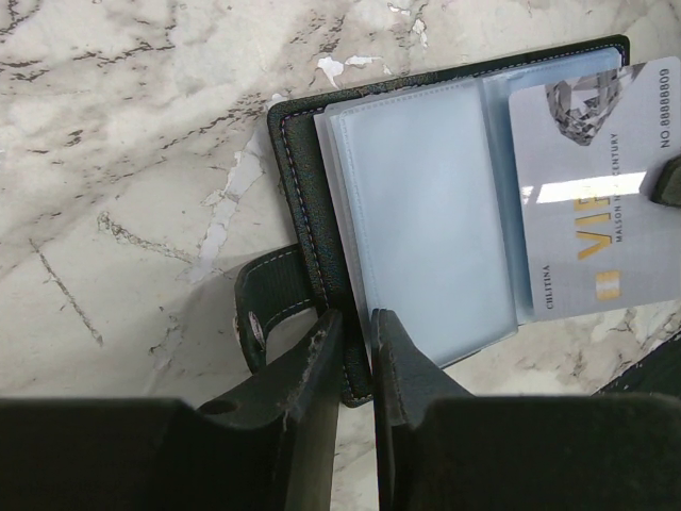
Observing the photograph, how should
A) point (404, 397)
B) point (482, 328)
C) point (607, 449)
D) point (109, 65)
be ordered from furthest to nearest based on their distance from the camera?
1. point (482, 328)
2. point (109, 65)
3. point (404, 397)
4. point (607, 449)

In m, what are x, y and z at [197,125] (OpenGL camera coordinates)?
(-0.039, 0.036, -0.130)

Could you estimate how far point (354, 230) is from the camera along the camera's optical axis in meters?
0.139

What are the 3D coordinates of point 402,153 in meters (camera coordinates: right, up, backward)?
(0.019, 0.031, -0.140)

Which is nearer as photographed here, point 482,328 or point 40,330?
point 40,330

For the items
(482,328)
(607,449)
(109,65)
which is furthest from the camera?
(482,328)

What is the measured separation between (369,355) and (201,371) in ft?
0.174

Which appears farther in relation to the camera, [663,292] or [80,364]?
[663,292]

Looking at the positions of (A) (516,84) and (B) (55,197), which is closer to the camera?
(B) (55,197)

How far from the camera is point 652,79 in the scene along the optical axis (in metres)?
0.137

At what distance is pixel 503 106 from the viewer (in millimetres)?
155

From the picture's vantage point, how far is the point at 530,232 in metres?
0.159

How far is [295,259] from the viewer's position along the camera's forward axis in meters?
0.144

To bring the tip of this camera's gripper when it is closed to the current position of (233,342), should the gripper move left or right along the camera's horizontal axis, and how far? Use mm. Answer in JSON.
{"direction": "left", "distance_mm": 39}

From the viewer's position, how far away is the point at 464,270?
159 mm

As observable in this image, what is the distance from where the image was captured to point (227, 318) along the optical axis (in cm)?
14.2

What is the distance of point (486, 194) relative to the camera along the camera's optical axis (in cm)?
15.6

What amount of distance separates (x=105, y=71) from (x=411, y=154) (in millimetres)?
84

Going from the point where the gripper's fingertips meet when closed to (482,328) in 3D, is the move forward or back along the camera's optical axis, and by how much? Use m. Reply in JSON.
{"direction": "forward", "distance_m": 0.019}

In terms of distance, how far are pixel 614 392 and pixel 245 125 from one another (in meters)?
0.222

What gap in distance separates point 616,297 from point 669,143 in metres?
0.058

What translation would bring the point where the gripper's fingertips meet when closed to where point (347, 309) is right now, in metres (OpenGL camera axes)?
(-0.004, 0.003, -0.001)

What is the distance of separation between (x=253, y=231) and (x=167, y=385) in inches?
2.02

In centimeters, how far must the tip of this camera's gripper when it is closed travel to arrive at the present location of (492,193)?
6.3

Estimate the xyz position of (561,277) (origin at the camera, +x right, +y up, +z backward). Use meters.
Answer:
(0.082, -0.008, -0.163)

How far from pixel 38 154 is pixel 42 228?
18 millimetres

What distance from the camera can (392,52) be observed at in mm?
148
